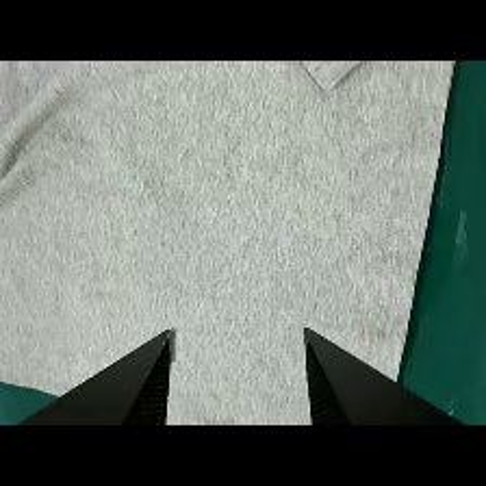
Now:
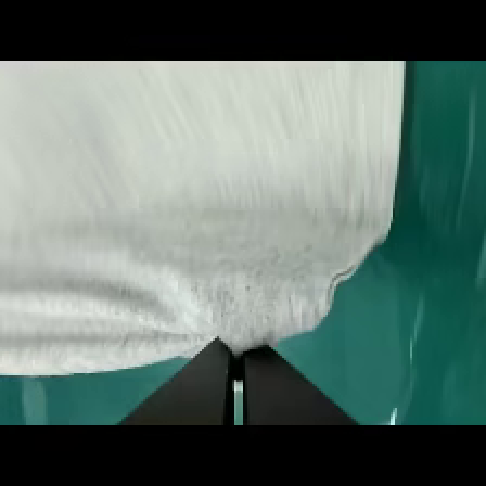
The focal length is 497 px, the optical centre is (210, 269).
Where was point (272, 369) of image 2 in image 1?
on the gripper
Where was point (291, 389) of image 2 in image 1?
on the gripper
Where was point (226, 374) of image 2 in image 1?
on the gripper
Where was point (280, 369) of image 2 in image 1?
on the gripper
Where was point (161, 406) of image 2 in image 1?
on the gripper
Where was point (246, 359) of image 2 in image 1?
on the gripper
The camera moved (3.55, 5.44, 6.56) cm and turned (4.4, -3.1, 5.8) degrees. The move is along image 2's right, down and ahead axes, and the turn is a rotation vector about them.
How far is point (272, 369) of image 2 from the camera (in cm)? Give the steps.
Match in image 1: it moves with the camera, so can't triangulate
Depth ≈ 13.5 cm
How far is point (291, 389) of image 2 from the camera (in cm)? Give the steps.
Match in image 1: it moves with the camera, so can't triangulate
Depth ≈ 12.2 cm
